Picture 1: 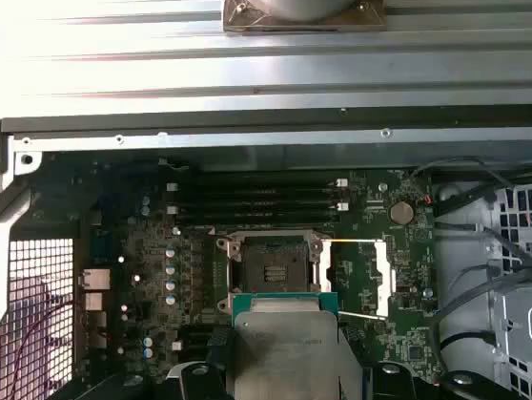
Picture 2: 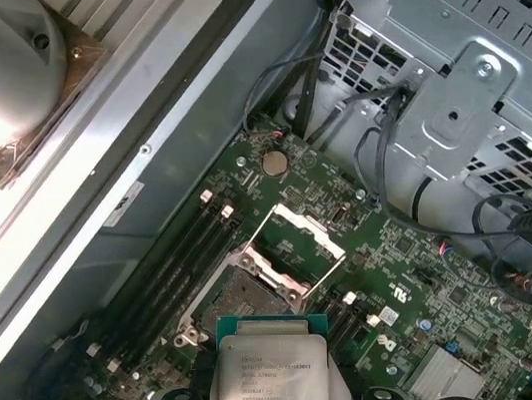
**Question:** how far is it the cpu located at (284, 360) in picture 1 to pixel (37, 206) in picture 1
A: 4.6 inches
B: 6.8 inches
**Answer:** B

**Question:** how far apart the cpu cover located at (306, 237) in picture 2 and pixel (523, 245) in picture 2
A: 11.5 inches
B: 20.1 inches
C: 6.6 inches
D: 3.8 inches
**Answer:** C

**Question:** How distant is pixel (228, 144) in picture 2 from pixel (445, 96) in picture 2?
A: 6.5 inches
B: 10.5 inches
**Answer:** A

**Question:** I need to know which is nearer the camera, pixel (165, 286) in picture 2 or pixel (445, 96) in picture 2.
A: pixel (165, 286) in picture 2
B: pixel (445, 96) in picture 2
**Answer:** B

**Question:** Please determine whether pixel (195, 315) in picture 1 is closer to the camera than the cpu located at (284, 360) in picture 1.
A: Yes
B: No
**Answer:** B

